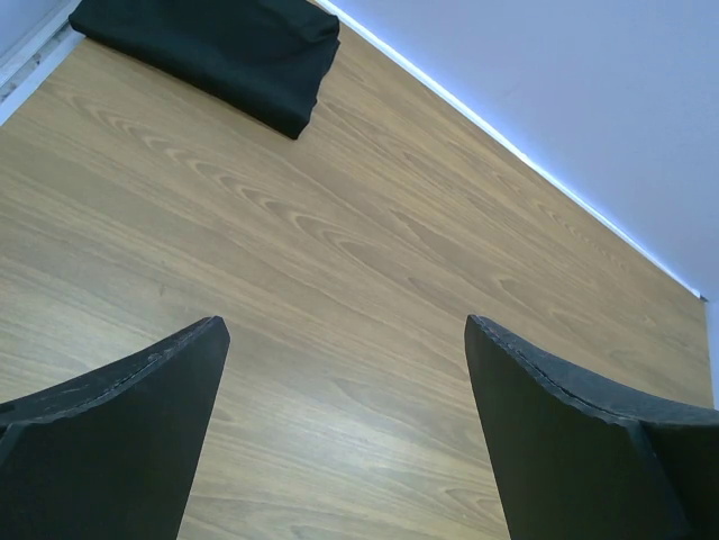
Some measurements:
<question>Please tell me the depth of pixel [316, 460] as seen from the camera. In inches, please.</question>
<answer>16.1</answer>
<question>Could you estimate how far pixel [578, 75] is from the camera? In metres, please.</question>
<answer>0.589</answer>
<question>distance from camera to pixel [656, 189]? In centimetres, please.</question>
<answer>71.6</answer>
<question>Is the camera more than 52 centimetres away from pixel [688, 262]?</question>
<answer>yes</answer>
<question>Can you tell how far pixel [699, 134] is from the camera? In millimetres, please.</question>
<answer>611</answer>
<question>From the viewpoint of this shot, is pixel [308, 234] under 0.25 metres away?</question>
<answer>no</answer>
